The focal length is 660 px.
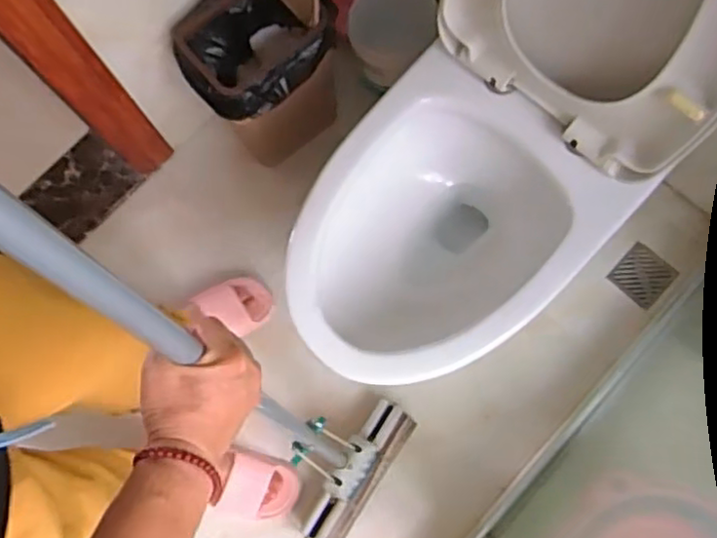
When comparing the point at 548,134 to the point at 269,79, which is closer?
the point at 548,134

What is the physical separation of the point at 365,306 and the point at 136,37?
0.596 metres

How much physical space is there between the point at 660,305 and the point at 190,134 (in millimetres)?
971

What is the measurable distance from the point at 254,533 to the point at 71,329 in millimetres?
643

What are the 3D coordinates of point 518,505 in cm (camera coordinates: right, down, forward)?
(25.0, 36.8, 102.8)

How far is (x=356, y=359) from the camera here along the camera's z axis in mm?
855

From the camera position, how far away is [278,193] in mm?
1312

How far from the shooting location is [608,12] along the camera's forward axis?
720mm

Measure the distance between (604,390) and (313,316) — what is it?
60.5 cm

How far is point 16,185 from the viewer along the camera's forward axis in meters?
1.302

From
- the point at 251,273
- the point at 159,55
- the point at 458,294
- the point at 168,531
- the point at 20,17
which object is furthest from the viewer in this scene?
the point at 251,273

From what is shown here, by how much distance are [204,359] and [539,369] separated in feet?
2.791

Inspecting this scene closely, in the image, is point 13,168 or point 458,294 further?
point 13,168

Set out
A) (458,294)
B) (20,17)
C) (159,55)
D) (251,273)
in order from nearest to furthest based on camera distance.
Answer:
(20,17) < (458,294) < (159,55) < (251,273)

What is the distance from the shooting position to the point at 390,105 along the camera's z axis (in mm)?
934

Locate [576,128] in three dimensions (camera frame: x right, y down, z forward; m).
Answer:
(0.285, -0.184, 0.864)

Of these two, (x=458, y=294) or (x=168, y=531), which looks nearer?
(x=168, y=531)

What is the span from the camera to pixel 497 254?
3.444ft

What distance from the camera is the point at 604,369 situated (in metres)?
1.176

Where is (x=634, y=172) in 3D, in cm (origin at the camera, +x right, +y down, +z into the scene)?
(34.5, -12.1, 82.4)

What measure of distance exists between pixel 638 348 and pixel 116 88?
40.31 inches

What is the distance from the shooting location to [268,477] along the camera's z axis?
3.851 ft

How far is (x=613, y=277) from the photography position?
4.088 feet
